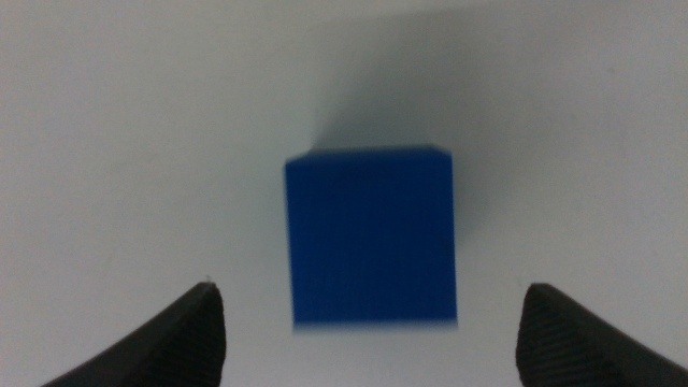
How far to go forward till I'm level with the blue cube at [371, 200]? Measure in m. Roughly 0.030m.
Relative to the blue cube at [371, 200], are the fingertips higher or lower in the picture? Lower.
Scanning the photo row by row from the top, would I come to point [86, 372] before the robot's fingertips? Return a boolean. False.
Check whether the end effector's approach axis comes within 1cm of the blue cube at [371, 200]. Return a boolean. False
